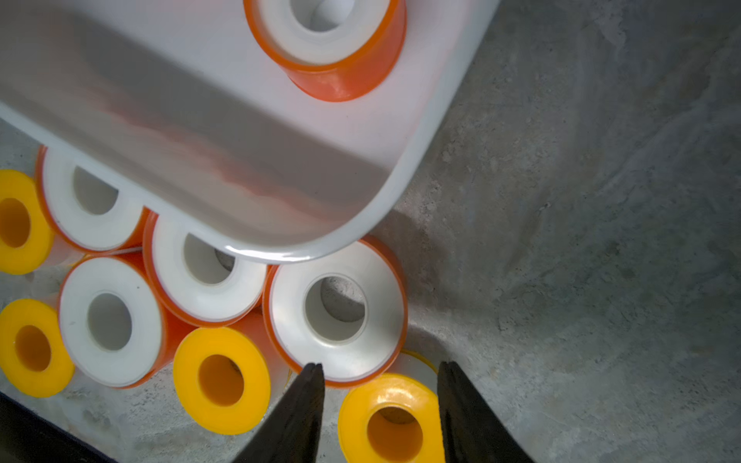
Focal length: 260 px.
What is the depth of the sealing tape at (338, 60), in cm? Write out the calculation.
True size ≈ 6.2 cm
Edges: (263, 50), (400, 50)
Apparent size = 400 - 263 = 137 px
Depth = focal length × true size / apparent size = 260 × 6.2 / 137 = 11.8 cm
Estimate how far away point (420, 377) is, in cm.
12.9
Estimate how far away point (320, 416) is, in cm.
9.3
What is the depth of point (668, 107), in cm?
11.9
